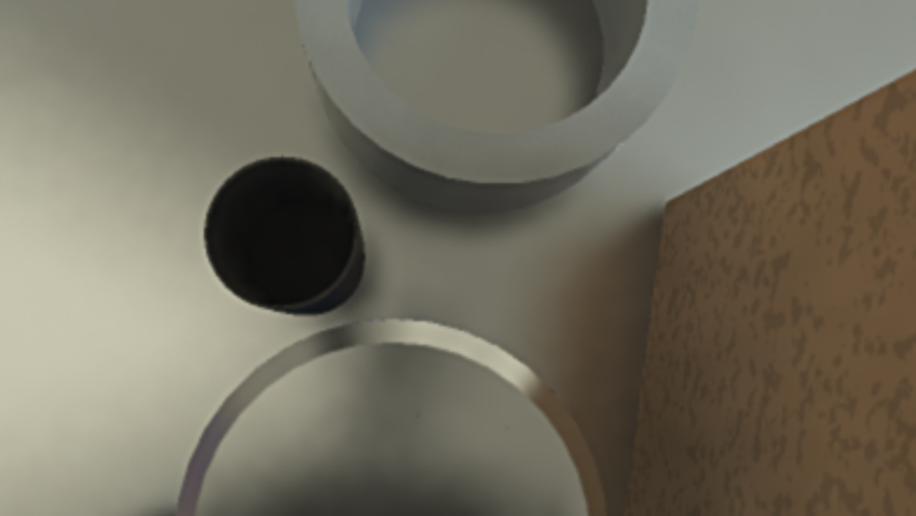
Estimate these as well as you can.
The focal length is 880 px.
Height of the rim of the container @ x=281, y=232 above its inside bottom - 2 inches
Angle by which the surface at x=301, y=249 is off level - 0 deg
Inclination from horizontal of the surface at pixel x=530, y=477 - 0 deg
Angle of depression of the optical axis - 83 deg
